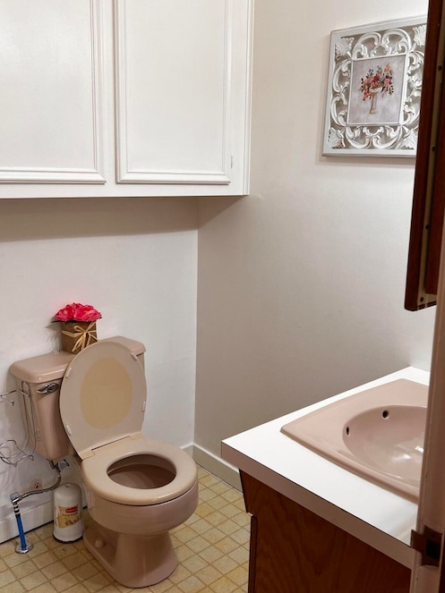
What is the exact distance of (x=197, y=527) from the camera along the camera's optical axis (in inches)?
89.6

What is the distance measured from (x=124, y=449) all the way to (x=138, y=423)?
136 mm

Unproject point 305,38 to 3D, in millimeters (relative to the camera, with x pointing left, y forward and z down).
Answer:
(-286, 1919, -884)

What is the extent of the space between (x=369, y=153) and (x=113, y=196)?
83 cm

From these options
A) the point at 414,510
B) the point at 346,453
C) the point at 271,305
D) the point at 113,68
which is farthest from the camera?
the point at 271,305

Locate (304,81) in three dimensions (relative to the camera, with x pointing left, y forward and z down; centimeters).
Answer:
(-29, 194, -75)

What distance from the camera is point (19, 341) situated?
2057mm

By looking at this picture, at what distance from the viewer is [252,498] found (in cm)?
125

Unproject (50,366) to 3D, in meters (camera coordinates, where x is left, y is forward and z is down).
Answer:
(0.60, 1.99, 0.24)

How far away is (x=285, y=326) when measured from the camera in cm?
217

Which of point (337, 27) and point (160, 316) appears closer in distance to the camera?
point (337, 27)

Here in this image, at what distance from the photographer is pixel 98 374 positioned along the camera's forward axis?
2073 millimetres

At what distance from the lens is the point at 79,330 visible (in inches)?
82.2

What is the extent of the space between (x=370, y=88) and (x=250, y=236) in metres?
0.75

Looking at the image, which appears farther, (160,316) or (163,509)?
(160,316)

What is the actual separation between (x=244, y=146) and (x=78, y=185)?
0.72 m

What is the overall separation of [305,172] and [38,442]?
4.44 ft

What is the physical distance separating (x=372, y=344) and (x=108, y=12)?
1343 millimetres

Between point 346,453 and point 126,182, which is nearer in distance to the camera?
point 346,453

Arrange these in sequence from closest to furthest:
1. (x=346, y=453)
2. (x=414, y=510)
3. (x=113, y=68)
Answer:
1. (x=414, y=510)
2. (x=346, y=453)
3. (x=113, y=68)

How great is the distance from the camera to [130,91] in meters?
1.82

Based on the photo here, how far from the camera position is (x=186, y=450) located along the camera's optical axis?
272 cm

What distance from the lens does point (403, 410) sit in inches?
57.6
